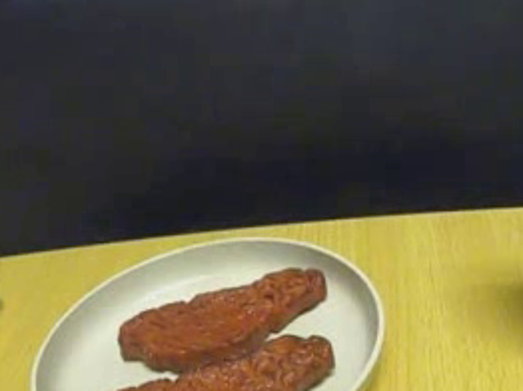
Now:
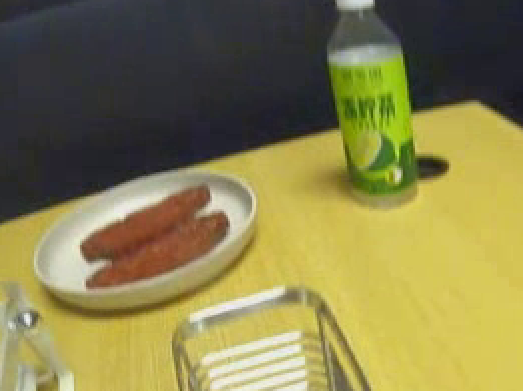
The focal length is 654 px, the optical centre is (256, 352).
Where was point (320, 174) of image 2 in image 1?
[503, 289]
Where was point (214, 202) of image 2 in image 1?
[325, 311]
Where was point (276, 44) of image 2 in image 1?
[478, 58]
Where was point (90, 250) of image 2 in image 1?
[129, 343]
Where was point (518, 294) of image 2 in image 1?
out of view
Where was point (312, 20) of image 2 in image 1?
out of view
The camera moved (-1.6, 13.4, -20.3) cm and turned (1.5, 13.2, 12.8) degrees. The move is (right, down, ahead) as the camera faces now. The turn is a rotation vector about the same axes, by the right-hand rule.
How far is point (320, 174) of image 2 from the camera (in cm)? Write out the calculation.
In image 1: (503, 289)
Lens distortion: too large to triangulate
Depth ≈ 59.9 cm
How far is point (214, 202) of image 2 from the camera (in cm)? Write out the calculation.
In image 1: (325, 311)
Lens distortion: too large to triangulate
Depth ≈ 57.8 cm
